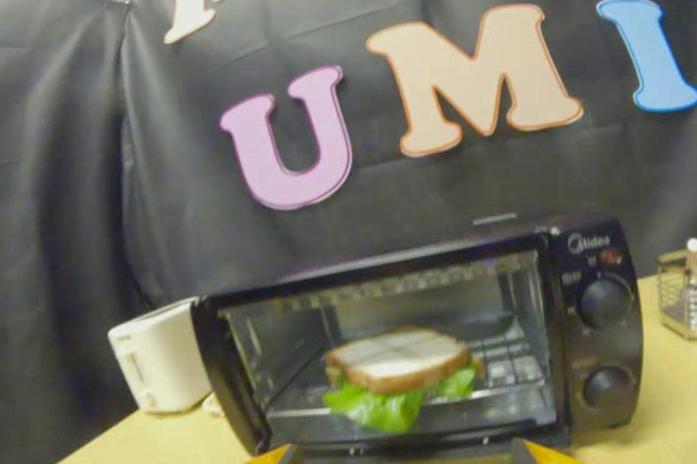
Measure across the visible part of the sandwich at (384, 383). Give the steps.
Real size ≈ 12.5 cm
Edges: (325, 400), (478, 359)
Size in pixels = √((478 − 325)² + (400 − 359)²) = 158 px
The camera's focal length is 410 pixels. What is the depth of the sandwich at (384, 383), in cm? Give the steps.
Distance from the camera = focal length × real size ÷ size in pixels = 410 × 12.5 ÷ 158 = 32.4 cm
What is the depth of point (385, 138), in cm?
72.2
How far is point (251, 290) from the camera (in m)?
0.30
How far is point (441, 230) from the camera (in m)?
0.75
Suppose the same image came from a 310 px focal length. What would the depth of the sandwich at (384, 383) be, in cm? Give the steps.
Distance from the camera = focal length × real size ÷ size in pixels = 310 × 12.5 ÷ 158 = 24.5 cm
